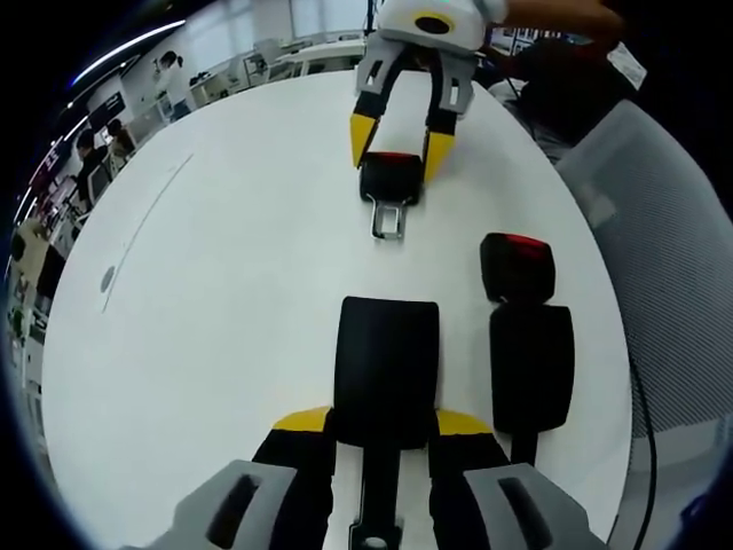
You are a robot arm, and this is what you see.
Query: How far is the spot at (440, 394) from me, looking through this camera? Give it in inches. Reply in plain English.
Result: It's roughly 5.2 inches from the lens.
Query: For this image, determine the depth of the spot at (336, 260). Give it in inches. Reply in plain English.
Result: It's 6.7 inches away.
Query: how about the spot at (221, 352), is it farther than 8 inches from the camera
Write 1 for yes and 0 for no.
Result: 0
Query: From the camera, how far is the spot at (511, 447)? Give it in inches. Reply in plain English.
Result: Estimated at 4.4 inches.
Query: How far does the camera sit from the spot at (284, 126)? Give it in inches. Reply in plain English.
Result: 10.7 inches.
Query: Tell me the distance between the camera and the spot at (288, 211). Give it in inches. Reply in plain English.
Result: 7.6 inches from the camera.
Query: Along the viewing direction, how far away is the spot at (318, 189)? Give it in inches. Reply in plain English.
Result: The camera is 8.1 inches from the spot at (318, 189).
